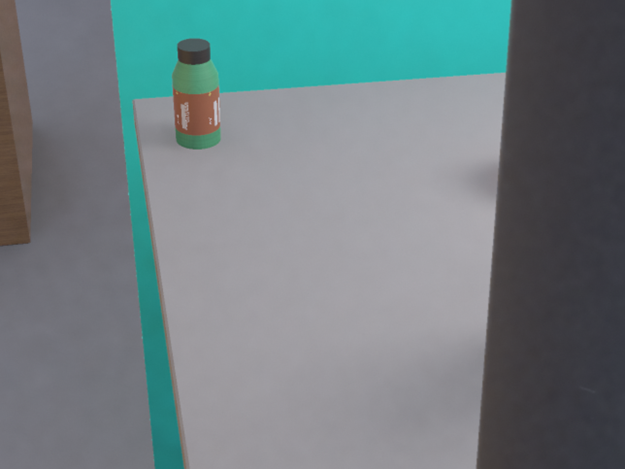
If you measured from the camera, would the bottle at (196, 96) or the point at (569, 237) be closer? the point at (569, 237)
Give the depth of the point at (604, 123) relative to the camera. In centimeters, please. approximately 25.1 centimetres
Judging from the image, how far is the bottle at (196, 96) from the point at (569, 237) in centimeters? approximately 76.1 centimetres
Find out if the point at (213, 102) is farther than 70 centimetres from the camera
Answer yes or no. yes
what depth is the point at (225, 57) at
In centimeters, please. approximately 130.3 centimetres
